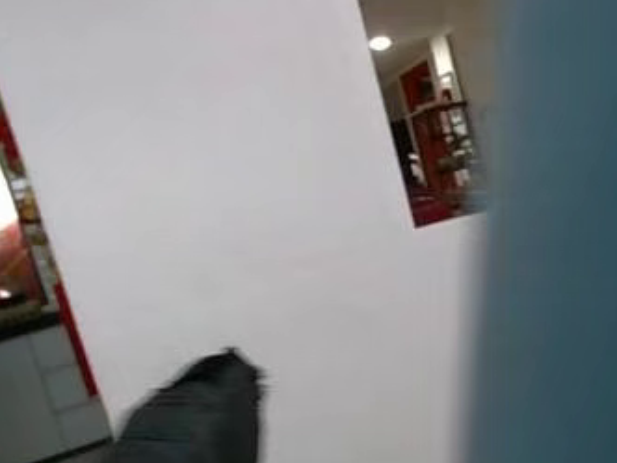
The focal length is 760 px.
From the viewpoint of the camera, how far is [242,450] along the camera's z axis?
90 mm

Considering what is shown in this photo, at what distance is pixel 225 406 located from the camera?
8.8cm

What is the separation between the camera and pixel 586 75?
0.050 metres

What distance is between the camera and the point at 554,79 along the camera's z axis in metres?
0.052

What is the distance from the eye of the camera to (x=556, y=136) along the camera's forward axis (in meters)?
0.052

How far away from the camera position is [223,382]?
0.091 m

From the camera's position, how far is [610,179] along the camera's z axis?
51mm

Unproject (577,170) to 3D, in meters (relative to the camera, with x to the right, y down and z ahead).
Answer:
(0.019, -0.004, 0.052)

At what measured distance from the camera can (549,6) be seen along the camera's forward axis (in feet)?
0.169

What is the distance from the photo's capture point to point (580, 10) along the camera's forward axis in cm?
5.0
